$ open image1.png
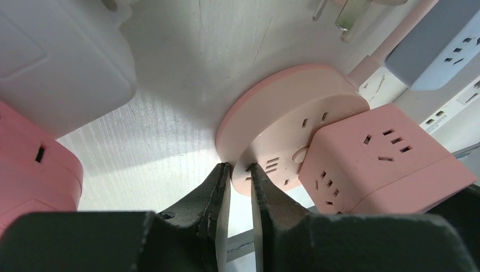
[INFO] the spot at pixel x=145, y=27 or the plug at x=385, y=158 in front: the spot at pixel x=145, y=27
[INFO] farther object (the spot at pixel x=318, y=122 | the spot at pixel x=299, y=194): the spot at pixel x=299, y=194
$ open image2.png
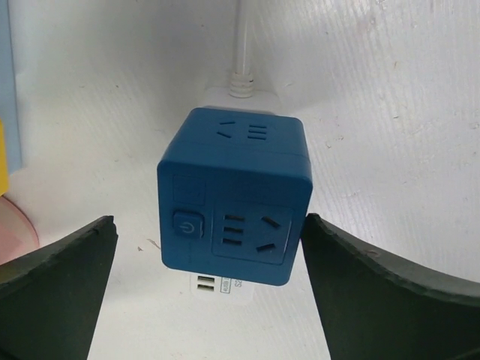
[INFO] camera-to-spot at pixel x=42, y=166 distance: 23 centimetres
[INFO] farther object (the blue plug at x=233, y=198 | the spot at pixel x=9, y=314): the blue plug at x=233, y=198
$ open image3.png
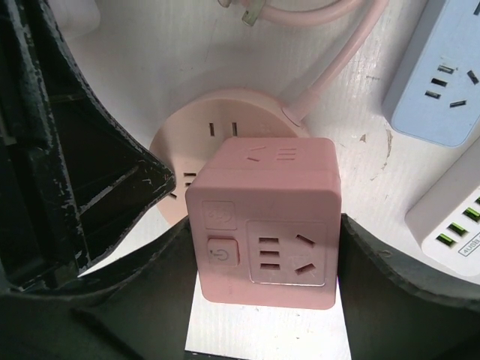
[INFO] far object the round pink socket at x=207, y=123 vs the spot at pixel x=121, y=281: the round pink socket at x=207, y=123
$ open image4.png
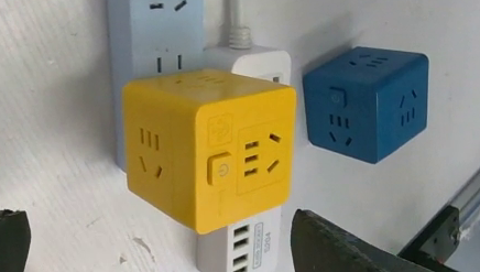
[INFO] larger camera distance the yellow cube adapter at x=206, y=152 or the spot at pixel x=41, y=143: the spot at pixel x=41, y=143
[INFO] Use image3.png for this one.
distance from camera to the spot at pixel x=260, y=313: 27 centimetres
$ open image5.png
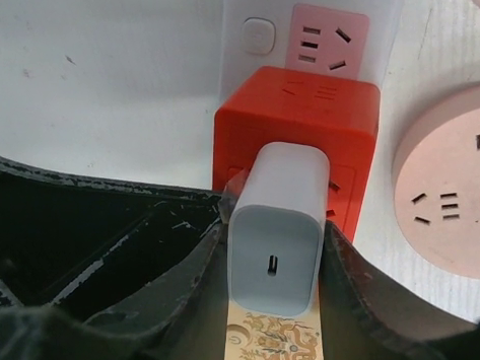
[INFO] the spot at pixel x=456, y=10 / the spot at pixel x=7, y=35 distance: 26 centimetres
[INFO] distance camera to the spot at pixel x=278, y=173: 14 centimetres
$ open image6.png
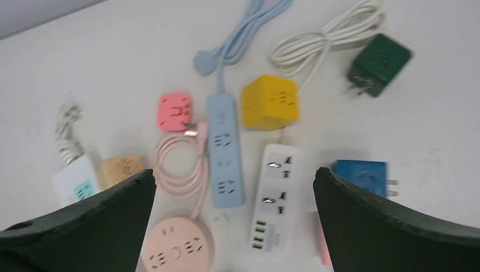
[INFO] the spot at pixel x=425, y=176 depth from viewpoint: 37 centimetres
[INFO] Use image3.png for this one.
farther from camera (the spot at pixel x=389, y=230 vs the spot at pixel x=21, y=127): the spot at pixel x=389, y=230
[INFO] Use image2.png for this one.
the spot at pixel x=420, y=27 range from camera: 17 centimetres
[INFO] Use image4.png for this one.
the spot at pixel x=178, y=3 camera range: 24 centimetres
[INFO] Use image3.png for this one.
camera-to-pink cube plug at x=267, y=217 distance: 12 centimetres
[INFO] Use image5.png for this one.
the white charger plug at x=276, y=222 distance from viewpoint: 12 centimetres
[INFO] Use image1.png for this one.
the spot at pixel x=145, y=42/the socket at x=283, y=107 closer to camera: the spot at pixel x=145, y=42
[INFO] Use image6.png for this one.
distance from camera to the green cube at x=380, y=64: 36 centimetres
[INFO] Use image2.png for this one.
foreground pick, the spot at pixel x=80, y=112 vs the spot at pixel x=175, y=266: the spot at pixel x=175, y=266
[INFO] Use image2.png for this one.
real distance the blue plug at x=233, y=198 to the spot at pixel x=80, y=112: 14 centimetres
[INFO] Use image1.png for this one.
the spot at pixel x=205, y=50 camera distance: 11 centimetres
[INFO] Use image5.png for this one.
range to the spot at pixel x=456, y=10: 19 centimetres
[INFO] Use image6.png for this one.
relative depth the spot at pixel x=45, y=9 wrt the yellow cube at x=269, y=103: 23 centimetres
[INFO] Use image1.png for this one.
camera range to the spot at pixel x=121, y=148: 13 centimetres
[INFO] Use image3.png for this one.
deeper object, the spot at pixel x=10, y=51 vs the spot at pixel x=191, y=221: the spot at pixel x=191, y=221
